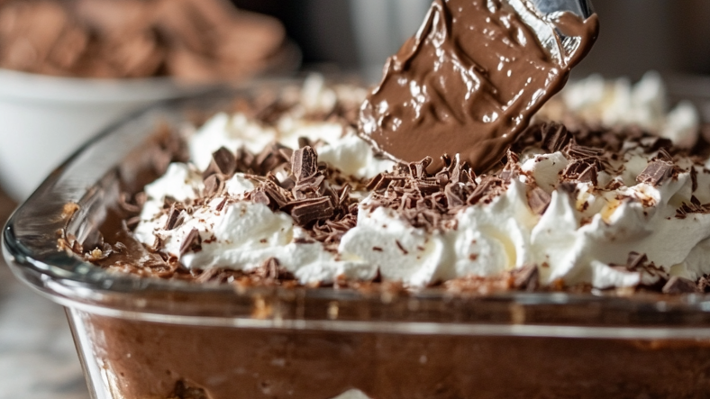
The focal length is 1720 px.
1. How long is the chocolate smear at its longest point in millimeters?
My estimate is 63 mm.
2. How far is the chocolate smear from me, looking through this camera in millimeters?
Depth: 422 mm.
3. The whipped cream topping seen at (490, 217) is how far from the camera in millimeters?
Somewhere near 383 mm.
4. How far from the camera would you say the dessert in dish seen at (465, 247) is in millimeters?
That's 378 mm.
